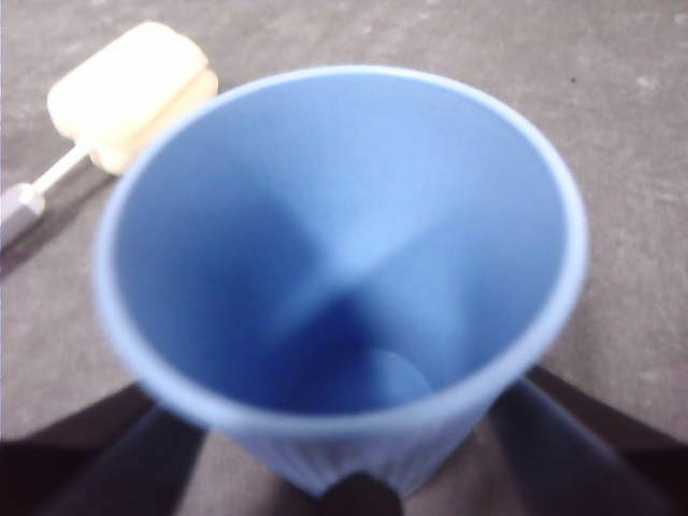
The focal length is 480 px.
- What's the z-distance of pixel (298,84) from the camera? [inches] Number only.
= 3.9
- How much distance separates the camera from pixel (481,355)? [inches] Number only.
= 4.4
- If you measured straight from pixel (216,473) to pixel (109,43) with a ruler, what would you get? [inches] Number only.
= 13.0
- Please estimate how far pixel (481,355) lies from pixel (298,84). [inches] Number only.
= 2.9
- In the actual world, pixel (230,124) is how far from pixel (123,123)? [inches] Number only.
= 6.4
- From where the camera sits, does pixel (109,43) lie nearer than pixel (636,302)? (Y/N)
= N
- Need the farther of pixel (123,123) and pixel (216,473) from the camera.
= pixel (123,123)
